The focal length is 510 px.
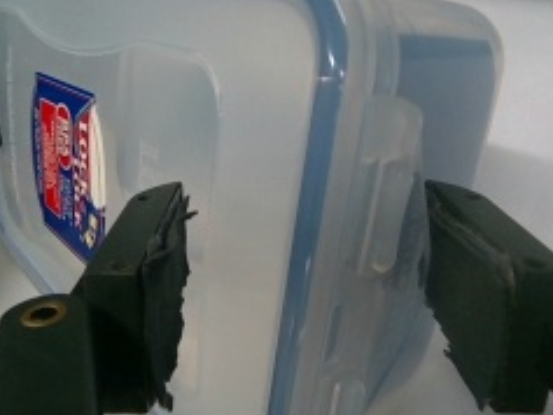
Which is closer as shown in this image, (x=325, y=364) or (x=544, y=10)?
(x=325, y=364)

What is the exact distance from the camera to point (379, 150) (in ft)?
0.24

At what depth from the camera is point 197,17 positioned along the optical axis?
0.09 m

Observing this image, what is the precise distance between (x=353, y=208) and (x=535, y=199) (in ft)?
0.34

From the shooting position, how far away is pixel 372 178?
7.6 cm

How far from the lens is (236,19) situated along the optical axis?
0.275 feet

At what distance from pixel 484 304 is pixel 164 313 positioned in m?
0.05

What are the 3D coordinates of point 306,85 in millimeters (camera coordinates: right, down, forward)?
(4, -18, 73)

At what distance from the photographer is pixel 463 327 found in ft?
0.27

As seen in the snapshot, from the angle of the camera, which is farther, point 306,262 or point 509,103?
point 509,103

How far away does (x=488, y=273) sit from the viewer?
74 mm

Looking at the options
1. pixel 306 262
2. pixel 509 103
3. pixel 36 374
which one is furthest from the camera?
pixel 509 103

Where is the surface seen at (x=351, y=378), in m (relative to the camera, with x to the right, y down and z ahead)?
(0.013, 0.031, 0.092)

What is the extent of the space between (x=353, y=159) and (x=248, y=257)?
28 millimetres

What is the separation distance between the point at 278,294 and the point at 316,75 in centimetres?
3.6

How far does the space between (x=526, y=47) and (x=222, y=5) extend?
0.414 ft

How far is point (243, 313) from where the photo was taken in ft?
0.30

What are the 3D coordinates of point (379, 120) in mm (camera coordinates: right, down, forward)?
(15, -13, 72)

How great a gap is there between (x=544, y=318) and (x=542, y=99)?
0.380 ft

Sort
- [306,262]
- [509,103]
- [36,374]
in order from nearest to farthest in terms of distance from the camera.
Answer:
[36,374] → [306,262] → [509,103]

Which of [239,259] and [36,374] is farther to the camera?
[239,259]

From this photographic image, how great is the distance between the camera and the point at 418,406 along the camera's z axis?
0.16 meters

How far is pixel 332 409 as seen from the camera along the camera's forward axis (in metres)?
0.09
